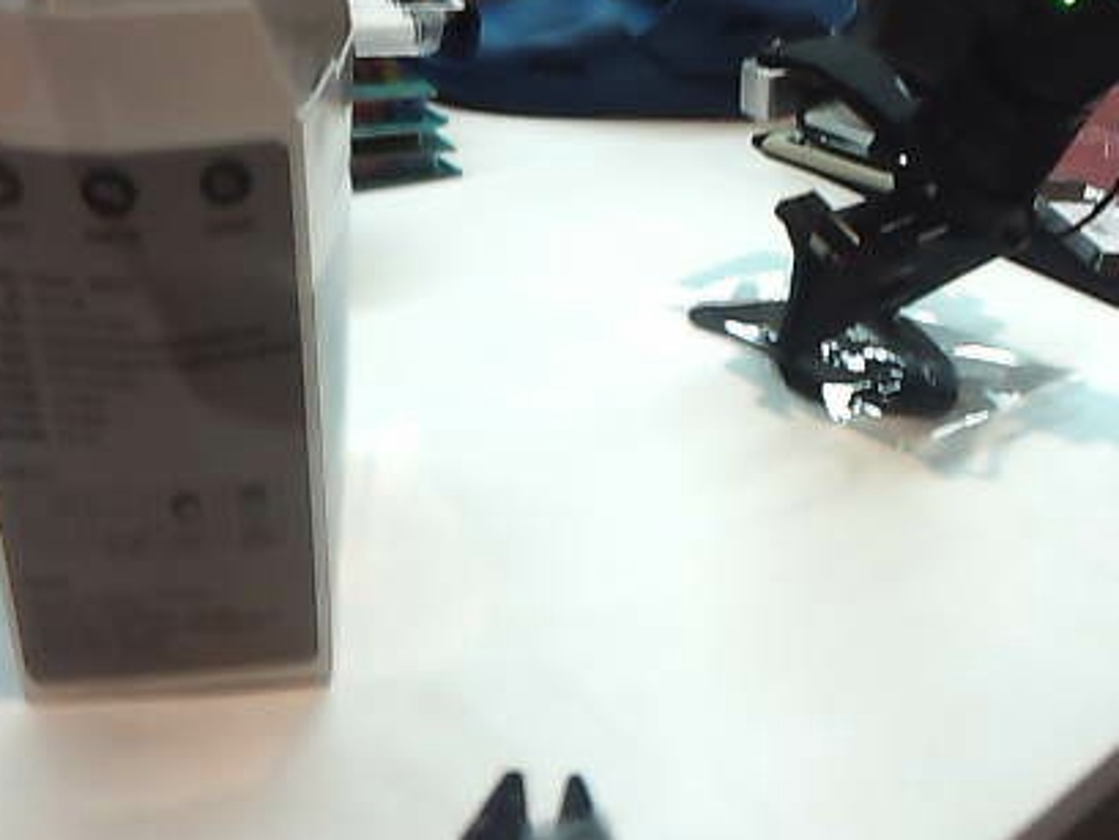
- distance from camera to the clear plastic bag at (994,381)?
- 22.1 inches.
